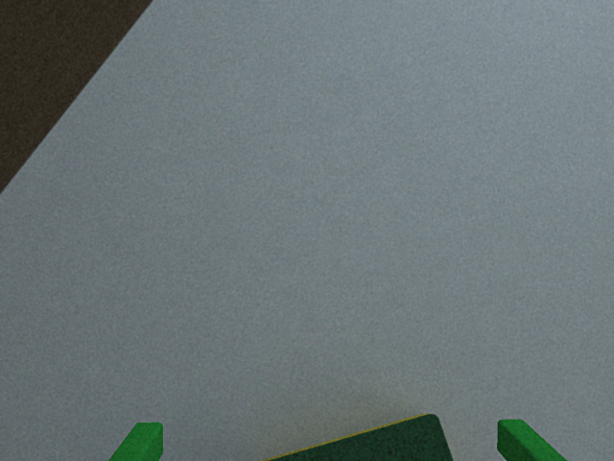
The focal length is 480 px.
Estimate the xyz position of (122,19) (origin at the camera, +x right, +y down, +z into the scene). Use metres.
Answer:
(-0.590, -0.673, 1.547)

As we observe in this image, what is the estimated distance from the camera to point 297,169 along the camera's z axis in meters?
0.339

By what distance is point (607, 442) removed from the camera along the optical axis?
26.0 cm

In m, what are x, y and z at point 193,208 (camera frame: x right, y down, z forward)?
(-0.079, -0.015, 0.338)

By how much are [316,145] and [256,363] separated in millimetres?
154

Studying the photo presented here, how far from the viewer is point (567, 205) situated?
12.13 inches

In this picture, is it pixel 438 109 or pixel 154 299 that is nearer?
pixel 154 299

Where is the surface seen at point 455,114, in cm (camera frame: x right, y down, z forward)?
(10.4, -8.1, 34.0)

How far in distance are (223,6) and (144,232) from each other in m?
0.202

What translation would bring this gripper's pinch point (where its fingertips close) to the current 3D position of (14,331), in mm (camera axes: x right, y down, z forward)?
(-201, 9, 186)

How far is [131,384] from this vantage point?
0.986 feet

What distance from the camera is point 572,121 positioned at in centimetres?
32.8

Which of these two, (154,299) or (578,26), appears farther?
(578,26)

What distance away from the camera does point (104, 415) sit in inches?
11.65

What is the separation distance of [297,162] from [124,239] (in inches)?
5.20

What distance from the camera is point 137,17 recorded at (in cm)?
154.2

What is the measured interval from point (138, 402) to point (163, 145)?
0.590 ft

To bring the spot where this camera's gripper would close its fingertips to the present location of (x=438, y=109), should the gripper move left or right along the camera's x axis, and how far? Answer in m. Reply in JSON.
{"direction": "right", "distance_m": 0.087}

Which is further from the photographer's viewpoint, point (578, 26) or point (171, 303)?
point (578, 26)

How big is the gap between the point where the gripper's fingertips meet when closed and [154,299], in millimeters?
212

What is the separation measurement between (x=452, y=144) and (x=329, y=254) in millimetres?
115

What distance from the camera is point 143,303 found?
1.043 ft

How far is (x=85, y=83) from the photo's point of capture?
4.834 ft

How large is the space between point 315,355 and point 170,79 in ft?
0.789
